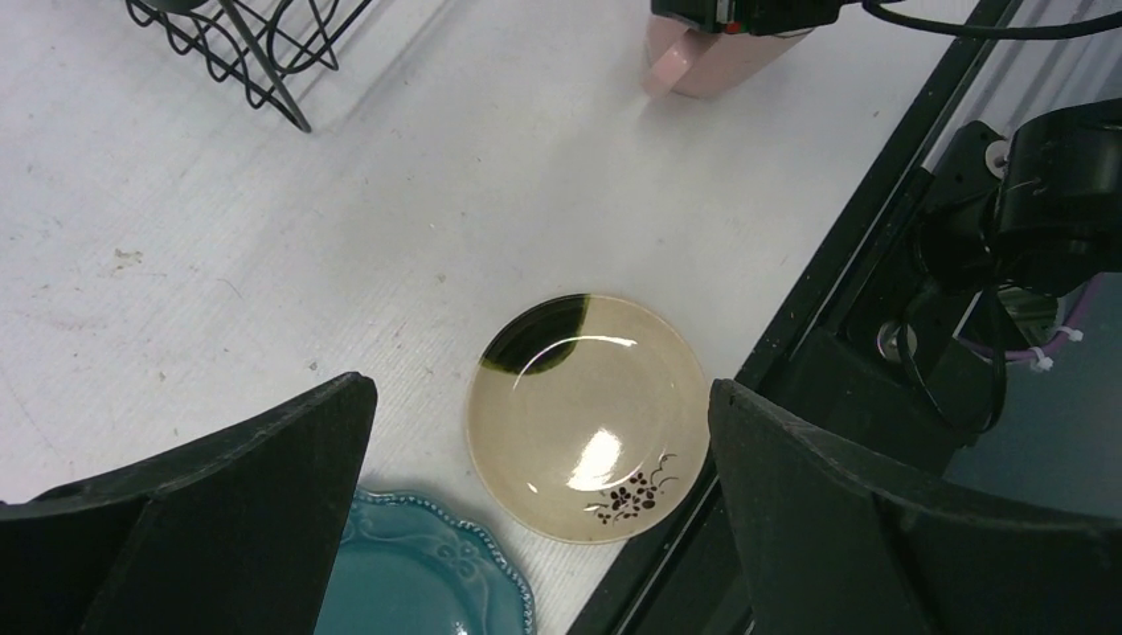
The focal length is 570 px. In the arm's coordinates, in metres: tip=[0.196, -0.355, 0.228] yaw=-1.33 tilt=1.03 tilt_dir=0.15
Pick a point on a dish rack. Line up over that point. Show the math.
Dish rack: at (290, 39)
Going straight down, the gripper lands at: (502, 397)
Error right in the picture ≈ -0.139 m
Error up in the picture ≈ 0.222 m
Picture right, in the arm's axes = (cos(yaw), sin(yaw)) = (cos(-1.33), sin(-1.33)) = (0.238, -0.971)
Picture up, in the arm's axes = (-sin(yaw), cos(yaw)) = (0.971, 0.238)
Move = error right × picture right + error up × picture up = -0.139 × (0.238, -0.971) + 0.222 × (0.971, 0.238) = (0.182, 0.188) m
Goal = tip + move = (0.196, -0.355) + (0.182, 0.188) = (0.378, -0.167) m
Distance to move = √(0.182² + 0.188²) = 0.262 m
Lined up before the move (within 0.02 m)? 0.262 ≥ 0.02, so no
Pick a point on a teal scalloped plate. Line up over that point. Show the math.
Teal scalloped plate: at (426, 581)
Going straight down, the gripper lands at: (502, 397)
Error right in the picture ≈ -0.042 m
Error up in the picture ≈ -0.108 m
Picture right, in the arm's axes = (cos(yaw), sin(yaw)) = (cos(-1.33), sin(-1.33)) = (0.238, -0.971)
Picture up, in the arm's axes = (-sin(yaw), cos(yaw)) = (0.971, 0.238)
Move = error right × picture right + error up × picture up = -0.042 × (0.238, -0.971) + (-0.108) × (0.971, 0.238) = (-0.115, 0.015) m
Goal = tip + move = (0.196, -0.355) + (-0.115, 0.015) = (0.081, -0.340) m
Distance to move = √((-0.115)² + 0.015²) = 0.116 m
Lined up before the move (within 0.02 m)? 0.116 ≥ 0.02, so no
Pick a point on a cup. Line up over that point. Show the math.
Cup: at (703, 62)
Going straight down, the gripper lands at: (502, 397)
Error right in the picture ≈ 0.104 m
Error up in the picture ≈ 0.186 m
Picture right, in the arm's axes = (cos(yaw), sin(yaw)) = (cos(-1.33), sin(-1.33)) = (0.238, -0.971)
Picture up, in the arm's axes = (-sin(yaw), cos(yaw)) = (0.971, 0.238)
Move = error right × picture right + error up × picture up = 0.104 × (0.238, -0.971) + 0.186 × (0.971, 0.238) = (0.205, -0.057) m
Goal = tip + move = (0.196, -0.355) + (0.205, -0.057) = (0.401, -0.412) m
Distance to move = √(0.205² + (-0.057)²) = 0.213 m
Lined up before the move (within 0.02 m)? 0.213 ≥ 0.02, so no
